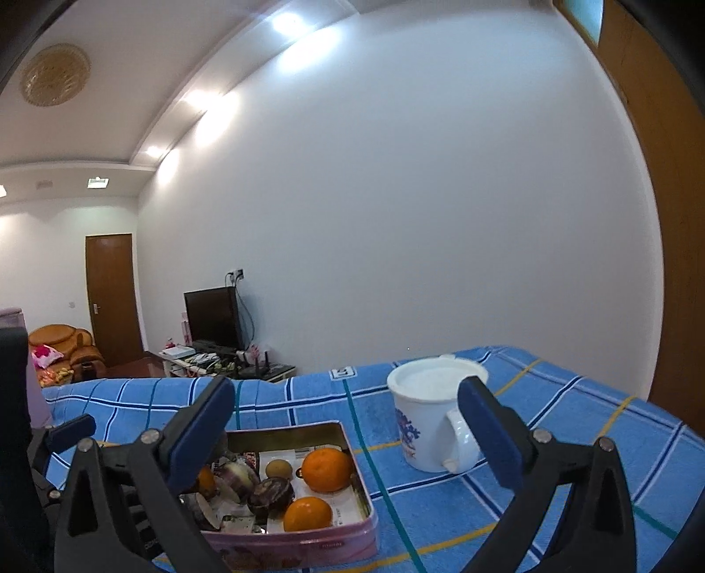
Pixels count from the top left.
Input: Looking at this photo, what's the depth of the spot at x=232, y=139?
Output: The camera is 1.773 metres from the spot at x=232, y=139.
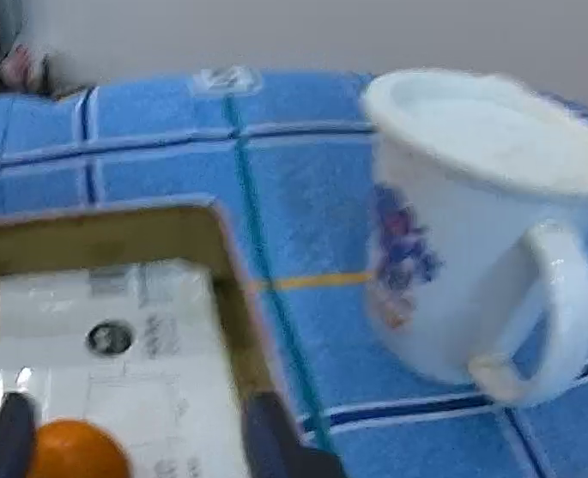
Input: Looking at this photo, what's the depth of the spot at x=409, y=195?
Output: The camera is 0.167 metres from the spot at x=409, y=195.
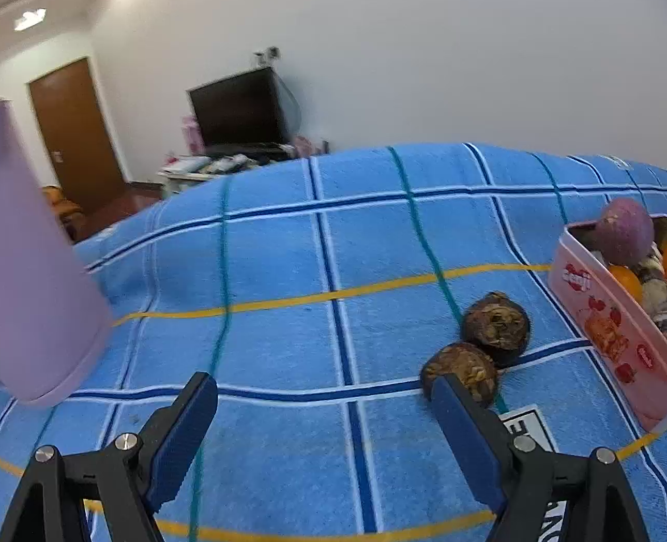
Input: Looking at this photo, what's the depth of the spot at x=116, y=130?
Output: The camera is 3.063 metres from the spot at x=116, y=130.
